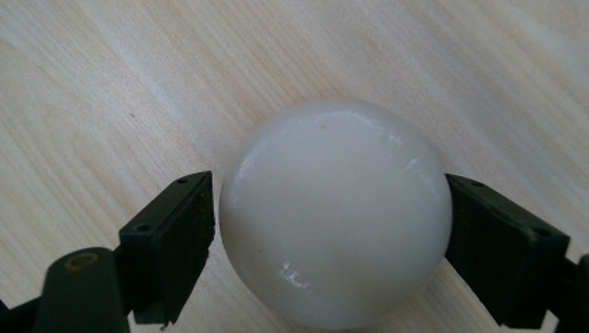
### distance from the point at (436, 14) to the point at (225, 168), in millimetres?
96 mm

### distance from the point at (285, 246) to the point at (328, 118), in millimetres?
38 mm

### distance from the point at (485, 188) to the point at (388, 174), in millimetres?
33 mm

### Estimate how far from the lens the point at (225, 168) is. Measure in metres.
0.116 m

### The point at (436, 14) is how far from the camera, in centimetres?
10.8 cm

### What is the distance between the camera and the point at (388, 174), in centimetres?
7.0 cm

